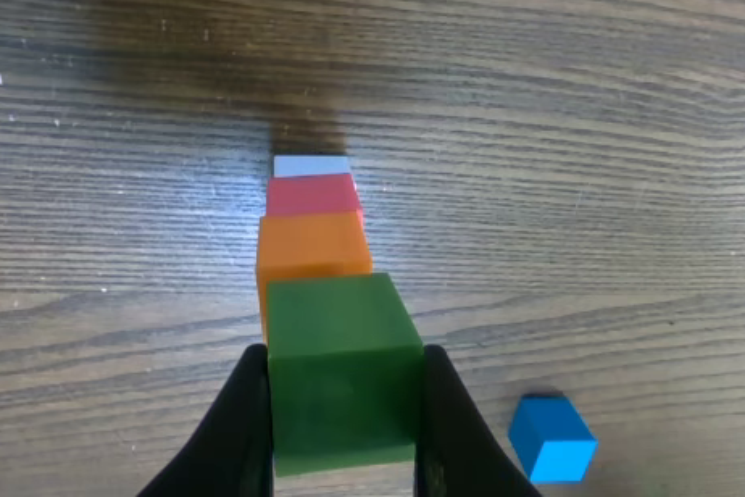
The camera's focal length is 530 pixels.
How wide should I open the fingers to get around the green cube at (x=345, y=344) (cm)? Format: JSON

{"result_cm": 2.5}

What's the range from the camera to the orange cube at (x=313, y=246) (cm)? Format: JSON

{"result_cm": 12.3}

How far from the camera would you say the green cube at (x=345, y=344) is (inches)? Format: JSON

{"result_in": 3.4}

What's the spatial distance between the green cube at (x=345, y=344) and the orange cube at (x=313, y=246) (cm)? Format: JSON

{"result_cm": 3.9}

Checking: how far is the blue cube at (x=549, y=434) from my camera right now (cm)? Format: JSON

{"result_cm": 23.1}

